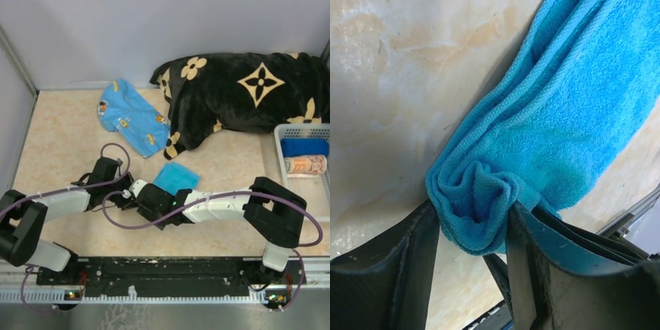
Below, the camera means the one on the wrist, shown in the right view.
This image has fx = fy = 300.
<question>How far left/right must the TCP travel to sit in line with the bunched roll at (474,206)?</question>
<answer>Right 3 millimetres</answer>
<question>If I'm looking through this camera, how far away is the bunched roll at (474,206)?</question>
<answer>142 millimetres</answer>
